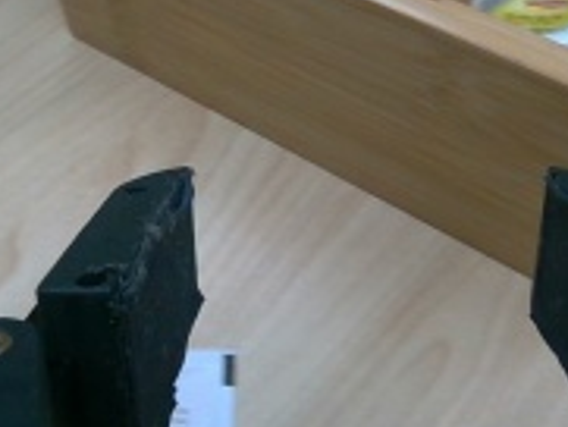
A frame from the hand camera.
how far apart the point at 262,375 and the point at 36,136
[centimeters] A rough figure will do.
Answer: About 12 centimetres
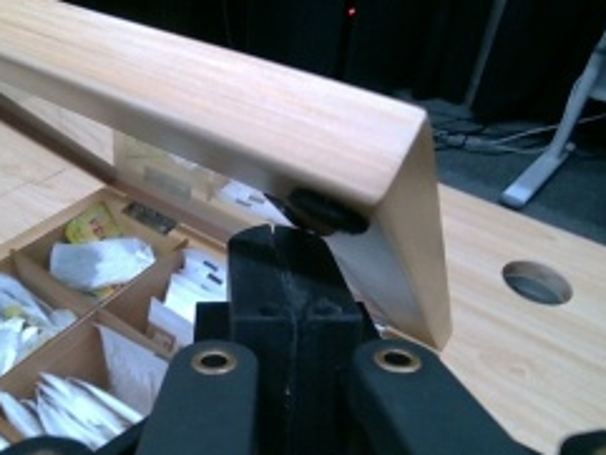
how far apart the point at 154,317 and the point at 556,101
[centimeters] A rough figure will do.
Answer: About 217 centimetres
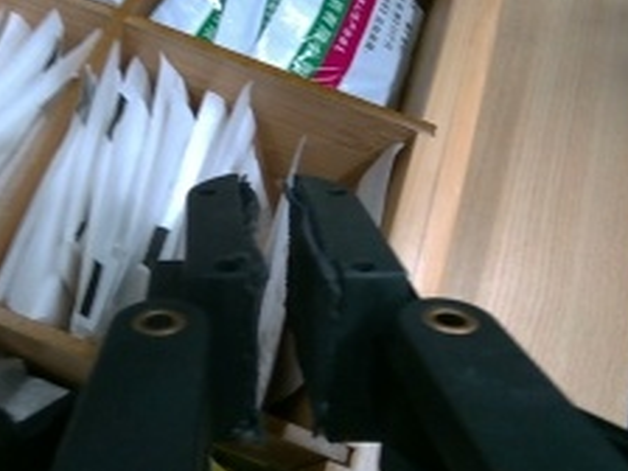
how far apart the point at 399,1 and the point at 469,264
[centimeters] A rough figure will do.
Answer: About 9 centimetres
